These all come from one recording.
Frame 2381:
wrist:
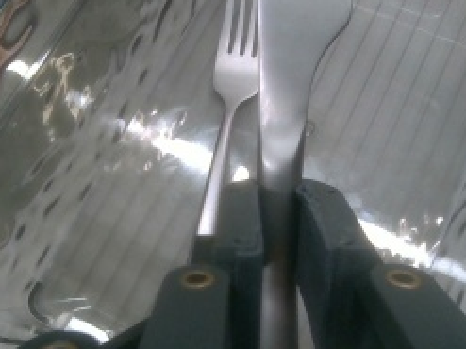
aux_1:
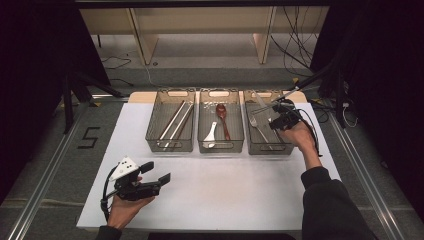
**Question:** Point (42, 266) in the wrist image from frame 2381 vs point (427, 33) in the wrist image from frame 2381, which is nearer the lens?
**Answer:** Point (42, 266) in the wrist image from frame 2381

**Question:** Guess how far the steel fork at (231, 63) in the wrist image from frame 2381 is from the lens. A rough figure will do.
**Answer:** 194 millimetres

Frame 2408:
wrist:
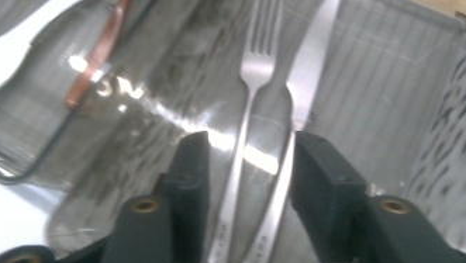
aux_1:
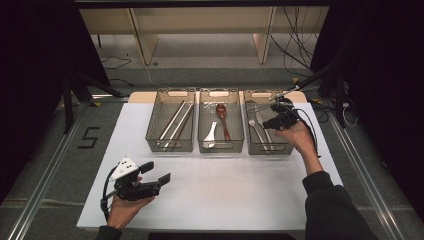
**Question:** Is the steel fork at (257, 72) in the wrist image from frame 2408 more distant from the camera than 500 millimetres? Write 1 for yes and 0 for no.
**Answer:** 0

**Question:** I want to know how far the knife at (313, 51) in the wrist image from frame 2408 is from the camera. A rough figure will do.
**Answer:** 224 millimetres

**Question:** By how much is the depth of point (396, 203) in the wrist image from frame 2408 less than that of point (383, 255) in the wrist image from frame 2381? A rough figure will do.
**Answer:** 109 millimetres

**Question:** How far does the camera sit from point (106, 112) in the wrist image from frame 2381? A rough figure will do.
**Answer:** 196 millimetres

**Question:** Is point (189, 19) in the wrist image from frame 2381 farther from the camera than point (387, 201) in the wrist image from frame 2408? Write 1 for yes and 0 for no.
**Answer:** 1

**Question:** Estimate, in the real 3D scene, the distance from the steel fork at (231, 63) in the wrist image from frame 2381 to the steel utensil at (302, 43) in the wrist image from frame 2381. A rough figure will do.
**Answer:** 111 millimetres

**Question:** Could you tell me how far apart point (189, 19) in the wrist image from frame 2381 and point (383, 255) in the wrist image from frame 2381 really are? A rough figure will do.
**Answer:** 146 millimetres

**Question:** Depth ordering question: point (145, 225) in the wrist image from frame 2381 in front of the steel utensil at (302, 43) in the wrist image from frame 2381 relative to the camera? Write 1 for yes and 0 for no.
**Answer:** 0

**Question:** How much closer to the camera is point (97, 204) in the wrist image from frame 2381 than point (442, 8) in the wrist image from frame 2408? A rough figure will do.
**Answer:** 50 millimetres

